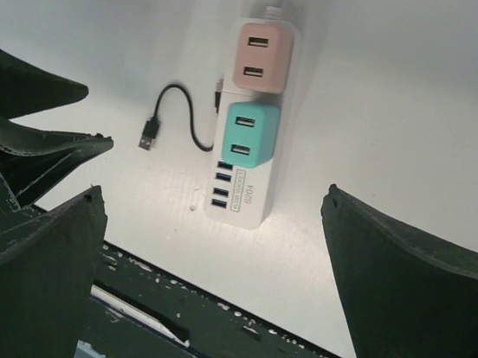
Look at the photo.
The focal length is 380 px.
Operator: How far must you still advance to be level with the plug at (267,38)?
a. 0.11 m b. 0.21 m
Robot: a. 0.11 m
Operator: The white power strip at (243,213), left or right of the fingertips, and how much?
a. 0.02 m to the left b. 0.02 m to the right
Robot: b. 0.02 m to the right
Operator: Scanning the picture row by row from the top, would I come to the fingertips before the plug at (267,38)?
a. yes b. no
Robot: b. no
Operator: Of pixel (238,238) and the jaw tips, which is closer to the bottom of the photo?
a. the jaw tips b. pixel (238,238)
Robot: b. pixel (238,238)
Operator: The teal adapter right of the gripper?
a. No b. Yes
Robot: b. Yes
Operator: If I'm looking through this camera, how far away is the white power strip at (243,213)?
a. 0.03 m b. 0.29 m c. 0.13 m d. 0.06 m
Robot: b. 0.29 m
